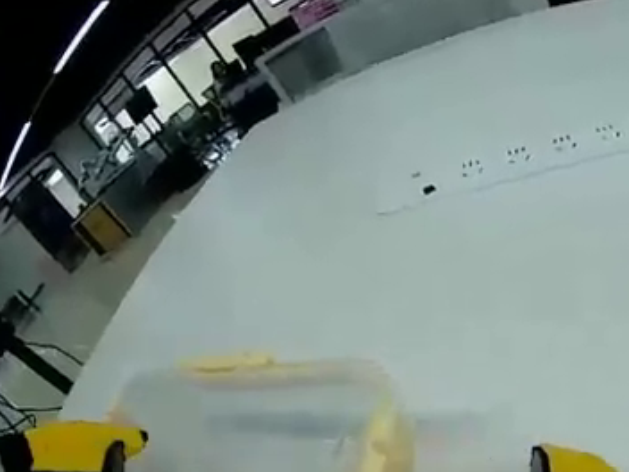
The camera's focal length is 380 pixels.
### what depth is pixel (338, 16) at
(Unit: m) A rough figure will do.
It's about 0.80 m away.

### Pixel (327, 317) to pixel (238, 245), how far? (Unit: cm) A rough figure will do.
About 21 cm.

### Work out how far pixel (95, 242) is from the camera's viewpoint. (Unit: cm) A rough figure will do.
About 454 cm from the camera.

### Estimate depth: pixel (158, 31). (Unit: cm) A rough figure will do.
Its depth is about 445 cm.

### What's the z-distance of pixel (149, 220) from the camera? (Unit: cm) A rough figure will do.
Estimated at 452 cm.

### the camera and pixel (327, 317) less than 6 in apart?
no

